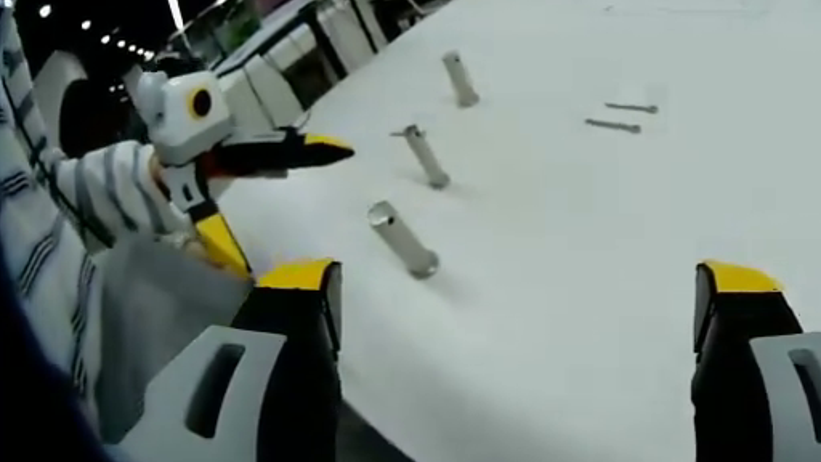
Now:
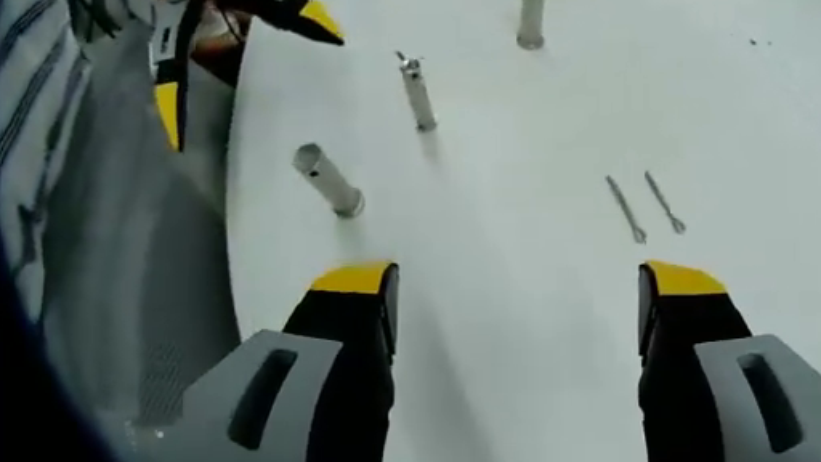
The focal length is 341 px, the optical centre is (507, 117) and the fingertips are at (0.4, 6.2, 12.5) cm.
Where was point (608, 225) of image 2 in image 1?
[605, 145]
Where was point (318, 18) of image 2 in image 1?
[324, 140]
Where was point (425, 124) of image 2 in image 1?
[439, 181]
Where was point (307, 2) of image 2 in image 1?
[305, 135]
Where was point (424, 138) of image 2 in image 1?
[444, 192]
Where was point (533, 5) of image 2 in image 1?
[458, 69]
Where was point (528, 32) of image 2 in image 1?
[465, 95]
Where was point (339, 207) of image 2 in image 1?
[415, 268]
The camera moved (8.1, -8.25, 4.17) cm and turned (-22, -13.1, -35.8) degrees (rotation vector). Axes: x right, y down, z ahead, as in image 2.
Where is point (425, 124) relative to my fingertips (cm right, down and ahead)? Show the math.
In image 1: (439, 181)
Lens distortion: small
Corrected for the turn = (439, 181) rotated by (22, 13.1, 35.8) degrees = (529, 28)
Disparity in x = 529 - 425 = 104 px
Pixels from centre = 529 - 507 = 22 px
Depth = (focal length * move right - pixels from centre * move ahead) / disparity = (341 * 8.1 - 22 * 4.17) / 104 = (2762.1 - 91.74) / 104 = 2670.36 / 104 = 25.7 cm
Right of the camera = (x - centre x) * depth / focal length = (425 - 507) * 25.7 / 341 = -6.2 cm
Down from the camera = (y - centre y) * depth / focal length = (124 - 117) * 25.7 / 341 = 0.5 cm
From the fingertips = (right, down, depth) - fingertips = (-6.2, 0.5, 25.7) - (0.4, 6.2, 12.5) = (-6.6, -5.7, 13.2) cm
Between the fingers? no
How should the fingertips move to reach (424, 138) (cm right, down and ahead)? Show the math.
In image 1: (444, 192)
Lens distortion: small
Corrected for the turn = (444, 192) rotated by (22, 13.1, 35.8) degrees = (527, 40)
Disparity in x = 527 - 424 = 103 px
Pixels from centre = 527 - 507 = 20 px
Depth = (focal length * move right - pixels from centre * move ahead) / disparity = (341 * 8.1 - 20 * 4.17) / 103 = (2762.1 - 83.4) / 103 = 2678.7 / 103 = 26.0 cm
Right of the camera: about -6.5 cm
Down from the camera: about 1.7 cm
From the fingertips = (right, down, depth) - fingertips = (-6.5, 1.7, 26.0) - (0.4, 6.2, 12.5) = (-6.9, -4.5, 13.5) cm
Between the fingers? no
